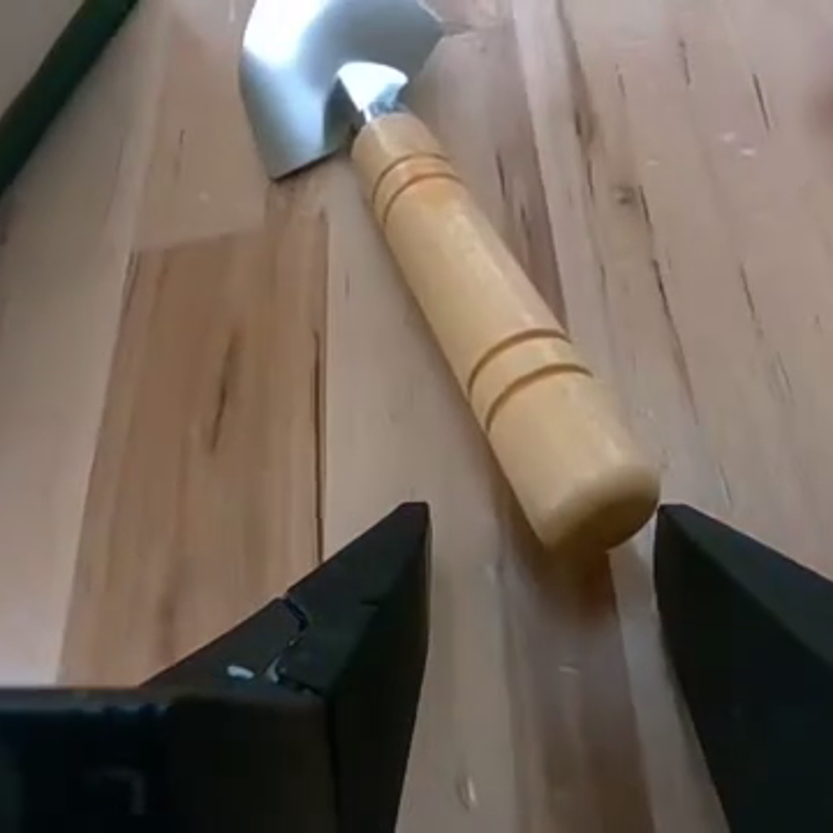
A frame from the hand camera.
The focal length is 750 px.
In an image editor, if I drag the gripper horizontally until it overlaps the wooden-handled trowel, which direction, left or right, do I drag?
A. left
B. right
A.
Printing this photo line by line beginning at the top, would the wooden-handled trowel start printing earlier than the wooden handle?
A. no
B. yes
B.
Which way would a fan aimed from the wooden handle at the wooden-handled trowel push the air, left or right as seen by the camera?
A. left
B. right
A.
Suppose we store range-from-camera for the wooden handle and the wooden-handled trowel. Which gets the maximum of the two ranges, the wooden handle or the wooden-handled trowel?
A. the wooden-handled trowel
B. the wooden handle
A.
Pushing the wooden handle leftward: does that bring it nearer the image centre?
A. no
B. yes
B.
